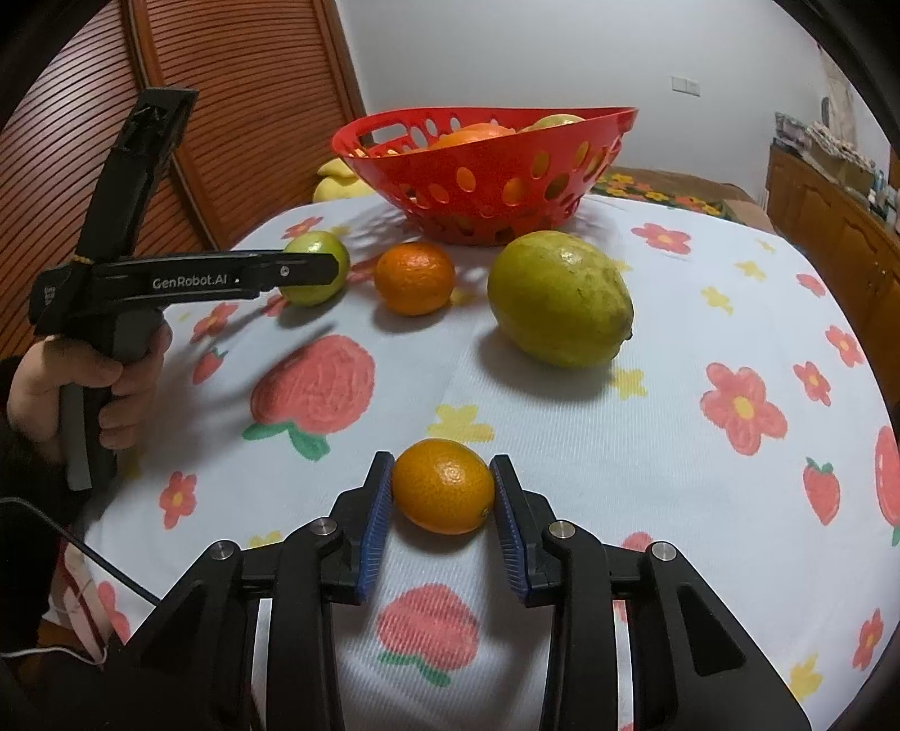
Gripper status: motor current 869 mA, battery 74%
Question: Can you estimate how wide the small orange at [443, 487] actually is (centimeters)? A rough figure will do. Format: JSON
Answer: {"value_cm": 3}

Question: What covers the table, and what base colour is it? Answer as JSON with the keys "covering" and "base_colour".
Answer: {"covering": "tablecloth", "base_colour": "white"}

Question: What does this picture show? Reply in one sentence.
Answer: Two black grippers, one of them held by a person's hand, are picking up fruit from a table with a patterned cloth, where a red basket of fruit also stands.

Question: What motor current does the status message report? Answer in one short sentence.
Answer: The motor current is 869 mA.

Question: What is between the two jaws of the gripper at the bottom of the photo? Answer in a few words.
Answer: A small orange citrus fruit

